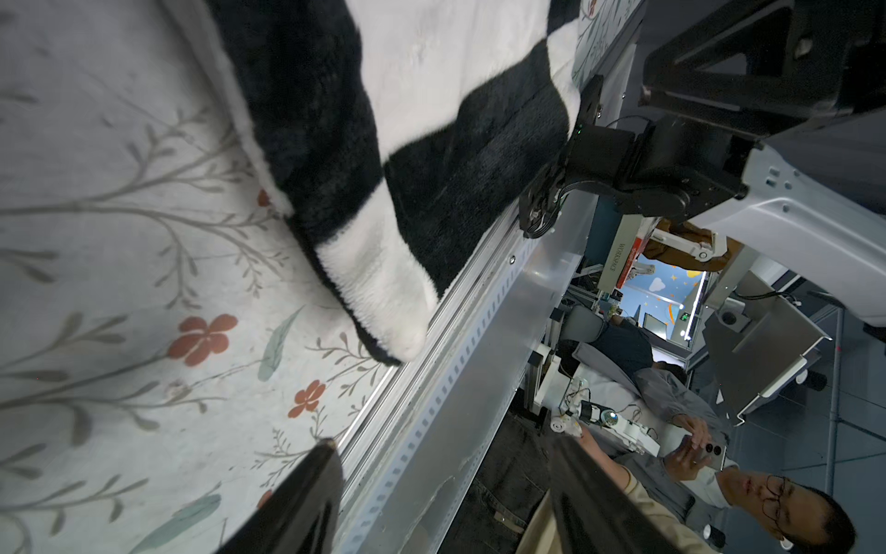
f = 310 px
<question>Along the direction of approach, how far does the pillowcase seen at [431, 97] lie ahead of the tips?
A) 5 cm
B) 8 cm
C) 12 cm</question>
<answer>B</answer>
<question>Sighting down the gripper, is the pillowcase seen at [431, 97] within 4.8 cm of that line?
A) No
B) Yes</question>
<answer>A</answer>
